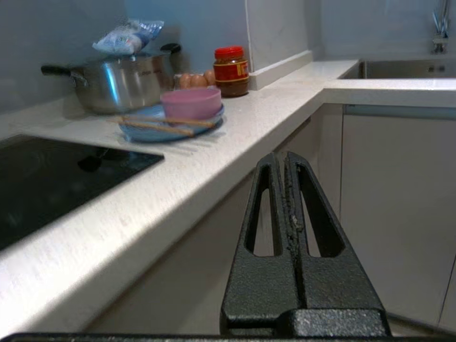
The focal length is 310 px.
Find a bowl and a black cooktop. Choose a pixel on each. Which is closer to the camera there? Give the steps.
Bowl: pixel (191, 103), depth ≈ 55.5 cm
Black cooktop: pixel (22, 179), depth ≈ 44.6 cm
Depths: 44.6 < 55.5
Closer to the camera: black cooktop
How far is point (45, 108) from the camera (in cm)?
79.0
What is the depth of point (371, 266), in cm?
97.3
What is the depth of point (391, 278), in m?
0.967
